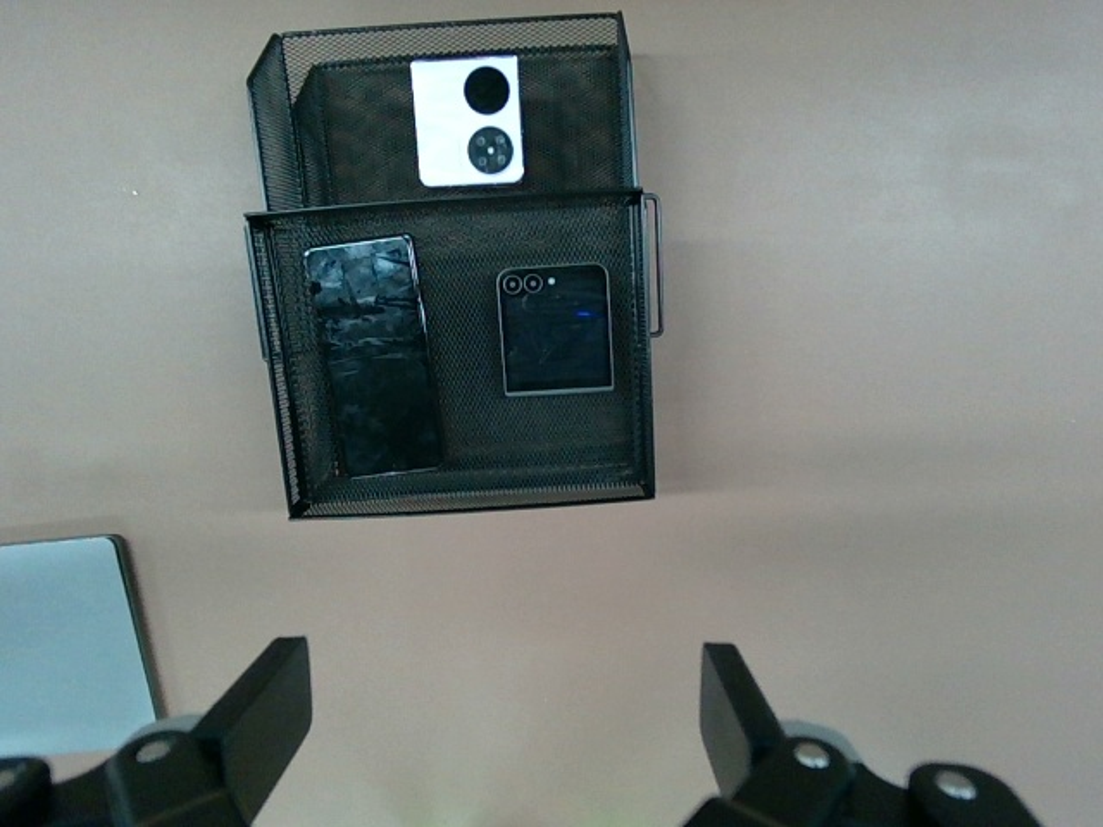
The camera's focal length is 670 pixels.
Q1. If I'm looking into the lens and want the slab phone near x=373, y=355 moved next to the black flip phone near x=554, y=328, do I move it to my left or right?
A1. left

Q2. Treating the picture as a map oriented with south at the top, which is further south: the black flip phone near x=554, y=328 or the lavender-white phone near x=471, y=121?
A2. the lavender-white phone

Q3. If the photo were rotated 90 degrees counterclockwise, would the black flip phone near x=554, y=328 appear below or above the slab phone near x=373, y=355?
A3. above

